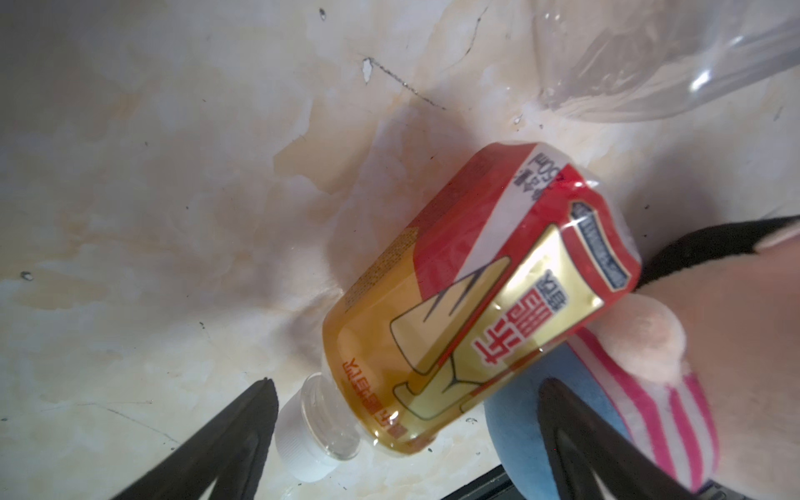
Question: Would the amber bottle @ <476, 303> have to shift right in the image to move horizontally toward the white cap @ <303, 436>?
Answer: no

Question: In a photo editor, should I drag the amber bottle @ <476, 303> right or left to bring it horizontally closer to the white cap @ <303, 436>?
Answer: left

